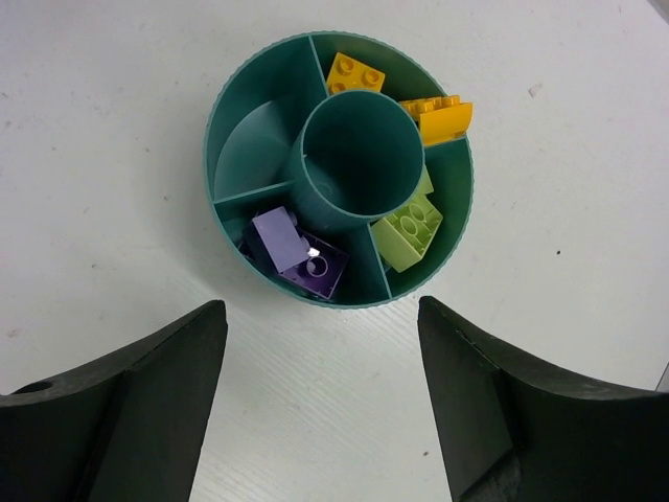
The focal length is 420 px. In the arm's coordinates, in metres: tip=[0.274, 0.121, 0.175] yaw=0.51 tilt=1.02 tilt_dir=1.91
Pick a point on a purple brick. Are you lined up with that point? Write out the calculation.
Purple brick: at (319, 274)
Spot straight below the gripper: (272, 307)
Error right in the image ~ 0.022 m
Error up in the image ~ 0.020 m
Image right, in the arm's axes = (cos(yaw), sin(yaw)) = (cos(0.51), sin(0.51)) = (0.873, 0.488)
Image up, in the arm's axes = (-sin(yaw), cos(yaw)) = (-0.488, 0.873)
Move = error right * image right + error up * image up = 0.022 * (0.873, 0.488) + 0.020 * (-0.488, 0.873) = (0.009, 0.028) m
New position = tip + move = (0.274, 0.121) + (0.009, 0.028) = (0.283, 0.149) m
Length of the move = sqrt(0.009**2 + 0.028**2) = 0.029 m
Lined up (within 0.02 m)? 0.029 >= 0.02, so no
